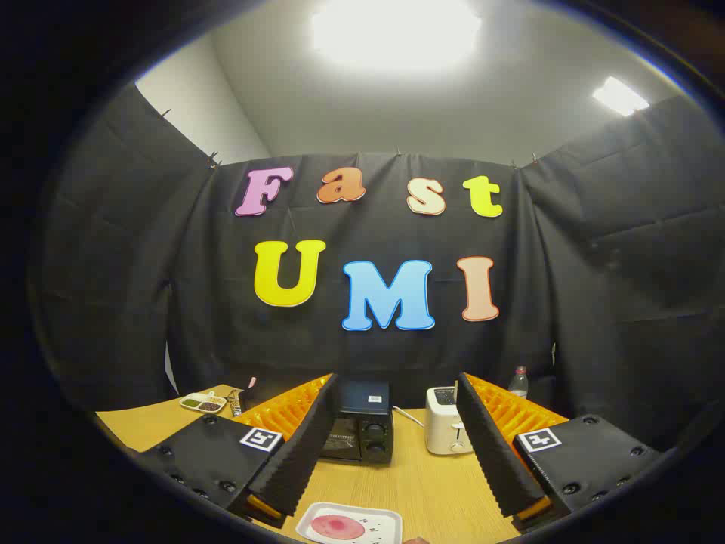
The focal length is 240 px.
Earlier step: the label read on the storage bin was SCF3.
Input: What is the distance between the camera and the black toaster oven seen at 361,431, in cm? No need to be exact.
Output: 37 centimetres
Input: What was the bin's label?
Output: It was SCF3.
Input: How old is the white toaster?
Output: I can't tell the white toaster's age from a photo.
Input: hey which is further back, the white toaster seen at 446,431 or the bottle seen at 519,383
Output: the bottle
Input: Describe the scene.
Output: A two-fingered gripper with orange ribbed pads reaches over a light wooden table holding appliances, a bottle and a few trays. Behind the table hangs a dark curtain with large colourful letters on it, and bright lights shine from the ceiling.
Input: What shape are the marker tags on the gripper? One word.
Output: Square
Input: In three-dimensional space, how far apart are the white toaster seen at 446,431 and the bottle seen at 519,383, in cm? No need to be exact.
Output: 27 centimetres
